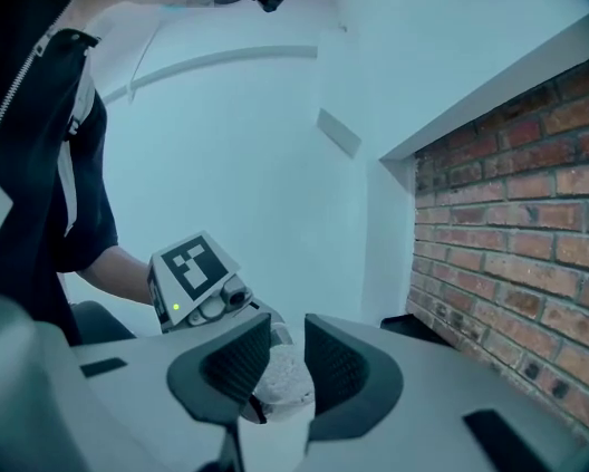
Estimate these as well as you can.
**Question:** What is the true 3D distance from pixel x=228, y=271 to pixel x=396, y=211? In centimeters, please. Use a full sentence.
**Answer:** Pixel x=396, y=211 lies at a distance from pixel x=228, y=271 of about 62.2 cm.

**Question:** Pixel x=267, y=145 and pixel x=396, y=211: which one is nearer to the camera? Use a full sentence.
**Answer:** From the camera's viewpoint, the closer of pixel x=267, y=145 and pixel x=396, y=211 is pixel x=396, y=211.

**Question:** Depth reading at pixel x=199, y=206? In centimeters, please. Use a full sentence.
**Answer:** Measured from the camera, pixel x=199, y=206 is 72.6 cm away.

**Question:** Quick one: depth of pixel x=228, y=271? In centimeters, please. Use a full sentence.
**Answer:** Looking through the camera, pixel x=228, y=271 is about 17.3 cm away.

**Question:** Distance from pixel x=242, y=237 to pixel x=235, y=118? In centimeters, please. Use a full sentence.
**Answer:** The straight-line distance between pixel x=235, y=118 and pixel x=242, y=237 is 58.2 cm.

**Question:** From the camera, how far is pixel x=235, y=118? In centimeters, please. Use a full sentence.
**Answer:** The camera is separated from pixel x=235, y=118 by 69.3 cm.

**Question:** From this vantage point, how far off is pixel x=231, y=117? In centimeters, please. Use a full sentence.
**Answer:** Along the camera's viewing axis, pixel x=231, y=117 is 69.2 cm out.

